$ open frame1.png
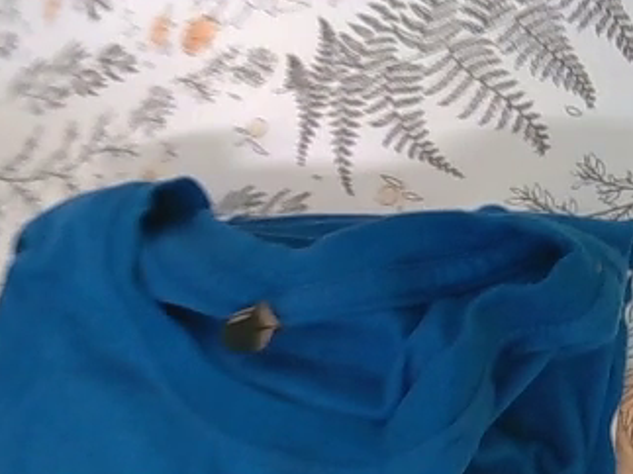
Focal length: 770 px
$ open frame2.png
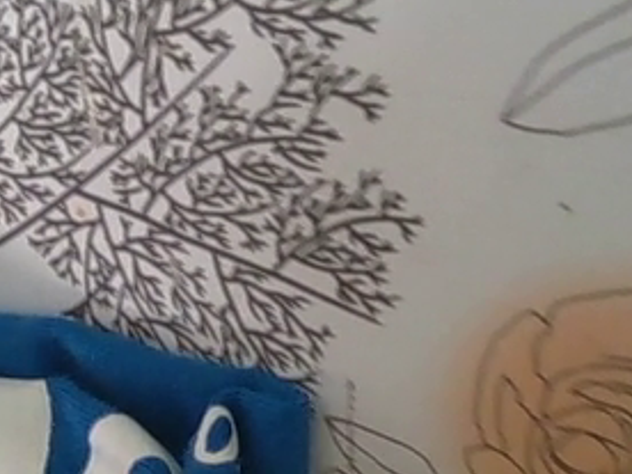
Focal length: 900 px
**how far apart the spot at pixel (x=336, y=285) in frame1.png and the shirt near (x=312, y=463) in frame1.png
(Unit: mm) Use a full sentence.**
Measured point to point, the spot at pixel (x=336, y=285) in frame1.png and the shirt near (x=312, y=463) in frame1.png are 50 mm apart.

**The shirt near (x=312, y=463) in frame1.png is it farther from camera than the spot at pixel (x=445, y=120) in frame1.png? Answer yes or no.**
No.

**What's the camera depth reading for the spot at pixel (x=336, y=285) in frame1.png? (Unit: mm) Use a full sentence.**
From the look of it, the spot at pixel (x=336, y=285) in frame1.png is 218 mm from the camera.

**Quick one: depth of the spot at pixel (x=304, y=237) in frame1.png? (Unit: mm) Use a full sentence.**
The scene depth at the spot at pixel (x=304, y=237) in frame1.png is 254 mm.

